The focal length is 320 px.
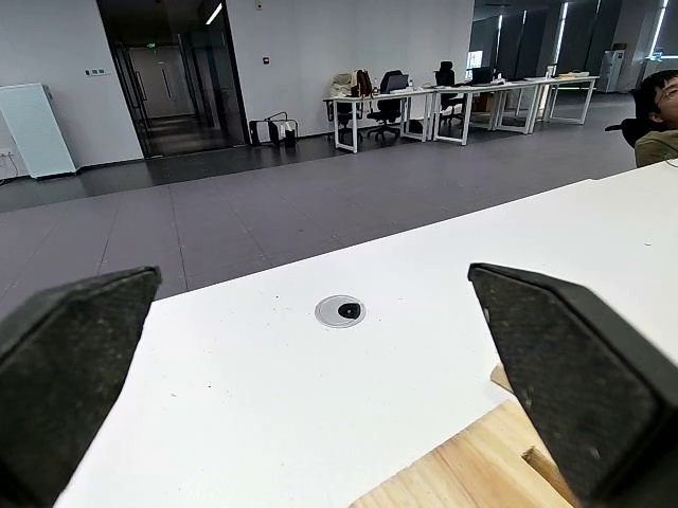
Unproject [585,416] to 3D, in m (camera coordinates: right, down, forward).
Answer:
(0.043, 0.026, 0.055)

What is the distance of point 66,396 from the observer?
0.061 metres

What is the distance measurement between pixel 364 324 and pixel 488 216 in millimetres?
425

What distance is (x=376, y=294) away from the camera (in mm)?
422

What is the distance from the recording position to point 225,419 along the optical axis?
26.7cm

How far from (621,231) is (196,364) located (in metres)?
0.688

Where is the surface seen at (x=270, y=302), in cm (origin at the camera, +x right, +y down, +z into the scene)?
(-8.7, 4.5, 41.9)

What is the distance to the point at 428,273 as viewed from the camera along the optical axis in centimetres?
46.3

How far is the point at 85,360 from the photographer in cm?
6.6

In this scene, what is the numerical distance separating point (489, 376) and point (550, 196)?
2.084ft

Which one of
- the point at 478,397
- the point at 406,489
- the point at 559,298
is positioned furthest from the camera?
the point at 478,397

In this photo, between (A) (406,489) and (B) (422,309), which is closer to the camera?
(A) (406,489)

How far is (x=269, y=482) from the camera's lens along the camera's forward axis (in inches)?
8.75

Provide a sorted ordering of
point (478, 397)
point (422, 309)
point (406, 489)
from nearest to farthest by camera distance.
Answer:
1. point (406, 489)
2. point (478, 397)
3. point (422, 309)

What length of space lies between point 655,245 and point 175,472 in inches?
27.40

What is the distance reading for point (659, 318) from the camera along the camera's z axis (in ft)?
1.142

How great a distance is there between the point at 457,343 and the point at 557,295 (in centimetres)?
29.1

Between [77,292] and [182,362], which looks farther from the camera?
[182,362]

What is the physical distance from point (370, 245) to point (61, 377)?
515 mm

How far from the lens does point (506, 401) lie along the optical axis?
0.801ft

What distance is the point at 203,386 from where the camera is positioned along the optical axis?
301 mm

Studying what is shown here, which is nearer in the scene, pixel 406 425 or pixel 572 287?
pixel 572 287

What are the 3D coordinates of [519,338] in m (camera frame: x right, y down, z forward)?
(0.042, 0.016, 0.074)
